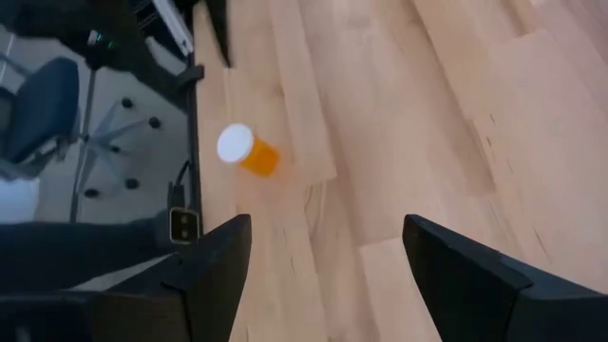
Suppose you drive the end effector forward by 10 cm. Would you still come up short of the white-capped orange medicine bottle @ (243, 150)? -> Yes.
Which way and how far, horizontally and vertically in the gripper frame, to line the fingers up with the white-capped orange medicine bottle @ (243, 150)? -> 73 mm to the left, 36 mm down.
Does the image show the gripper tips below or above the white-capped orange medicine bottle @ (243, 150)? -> Below.
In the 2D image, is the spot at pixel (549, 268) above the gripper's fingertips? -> No.
